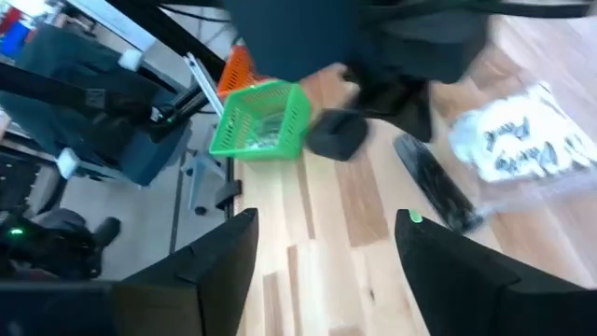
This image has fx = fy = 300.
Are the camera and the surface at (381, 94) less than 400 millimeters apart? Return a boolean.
True
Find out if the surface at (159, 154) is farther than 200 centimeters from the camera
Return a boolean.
False
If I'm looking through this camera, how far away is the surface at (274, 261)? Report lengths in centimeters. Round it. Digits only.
39
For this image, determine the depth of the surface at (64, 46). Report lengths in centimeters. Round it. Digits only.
146
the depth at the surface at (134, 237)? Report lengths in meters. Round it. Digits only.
2.44
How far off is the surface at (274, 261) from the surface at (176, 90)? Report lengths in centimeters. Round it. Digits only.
161
